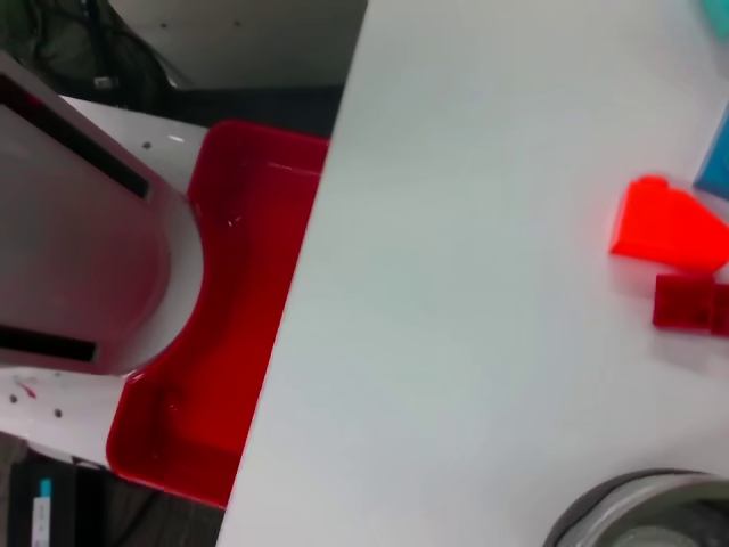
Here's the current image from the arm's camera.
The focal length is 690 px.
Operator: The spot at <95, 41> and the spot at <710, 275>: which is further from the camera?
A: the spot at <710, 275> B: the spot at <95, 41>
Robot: B
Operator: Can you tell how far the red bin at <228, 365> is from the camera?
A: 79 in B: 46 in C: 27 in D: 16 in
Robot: C
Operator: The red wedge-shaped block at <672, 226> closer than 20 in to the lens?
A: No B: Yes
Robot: B
